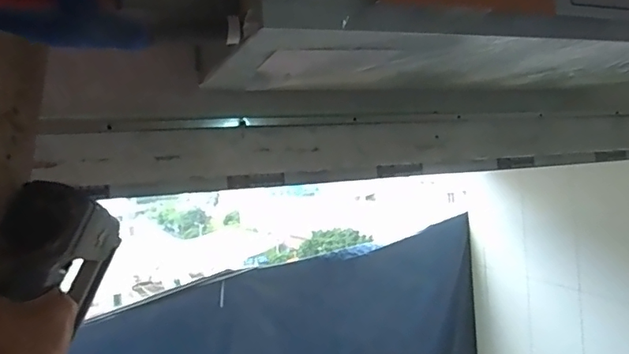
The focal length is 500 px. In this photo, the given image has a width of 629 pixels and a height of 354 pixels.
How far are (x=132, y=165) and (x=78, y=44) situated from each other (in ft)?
1.464

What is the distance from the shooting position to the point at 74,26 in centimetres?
58.2

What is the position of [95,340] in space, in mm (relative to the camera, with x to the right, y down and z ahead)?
(-1022, 761, 2319)

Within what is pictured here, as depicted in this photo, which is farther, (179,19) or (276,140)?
(276,140)

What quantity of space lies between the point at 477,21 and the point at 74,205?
580 millimetres

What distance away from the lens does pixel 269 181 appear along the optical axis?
1295 millimetres

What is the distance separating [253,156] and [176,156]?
16.6 cm

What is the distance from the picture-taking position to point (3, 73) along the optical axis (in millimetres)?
425

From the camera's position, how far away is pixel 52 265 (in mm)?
421

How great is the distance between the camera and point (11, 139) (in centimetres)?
43.1

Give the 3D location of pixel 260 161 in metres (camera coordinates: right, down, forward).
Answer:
(-0.123, -0.036, 1.105)

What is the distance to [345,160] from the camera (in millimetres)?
1204

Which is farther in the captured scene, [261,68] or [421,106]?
[421,106]

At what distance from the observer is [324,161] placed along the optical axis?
46.97 inches

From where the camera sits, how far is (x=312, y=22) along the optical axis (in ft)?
2.058

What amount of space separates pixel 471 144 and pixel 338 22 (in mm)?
822

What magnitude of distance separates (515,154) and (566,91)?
0.223 m

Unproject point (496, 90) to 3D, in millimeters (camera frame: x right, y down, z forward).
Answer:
(463, -222, 1267)

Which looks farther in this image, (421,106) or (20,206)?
(421,106)

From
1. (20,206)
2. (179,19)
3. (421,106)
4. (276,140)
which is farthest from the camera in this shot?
(421,106)

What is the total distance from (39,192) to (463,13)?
57.8 centimetres

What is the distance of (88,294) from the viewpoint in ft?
1.691

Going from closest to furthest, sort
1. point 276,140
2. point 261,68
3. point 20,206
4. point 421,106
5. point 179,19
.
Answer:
point 20,206, point 179,19, point 261,68, point 276,140, point 421,106
